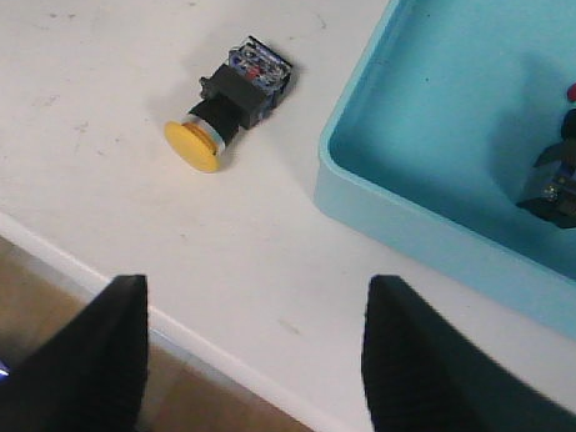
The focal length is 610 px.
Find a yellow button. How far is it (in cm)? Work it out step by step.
Location: (186, 139)
Opposite edges: (169, 121), (217, 169)
Size in the image = sqrt((217 - 169)^2 + (169 - 121)^2) = 68 px
Real size ≈ 3.7 cm
Distance from the camera = focal length * real size / size in the image = 610 * 3.7 / 68 = 33.2 cm
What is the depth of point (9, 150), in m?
0.364
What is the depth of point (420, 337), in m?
0.089
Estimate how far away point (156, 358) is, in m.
1.169
